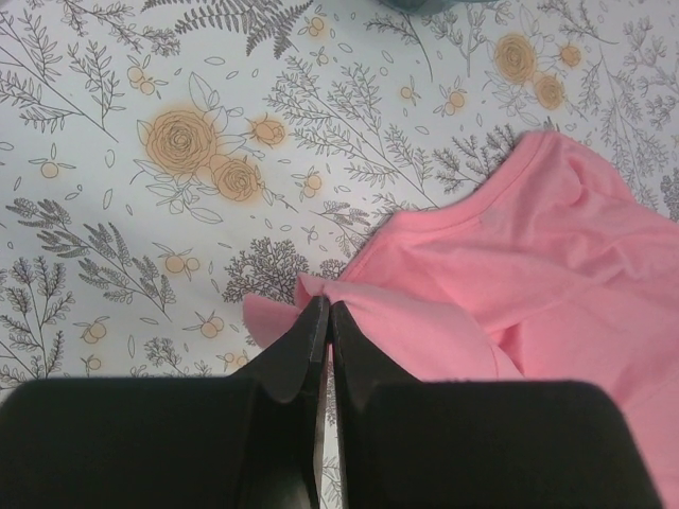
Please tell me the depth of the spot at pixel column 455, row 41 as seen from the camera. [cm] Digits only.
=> 31.4
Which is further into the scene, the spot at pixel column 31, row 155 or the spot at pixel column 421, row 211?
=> spot at pixel column 421, row 211
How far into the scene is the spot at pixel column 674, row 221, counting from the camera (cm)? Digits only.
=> 38.0
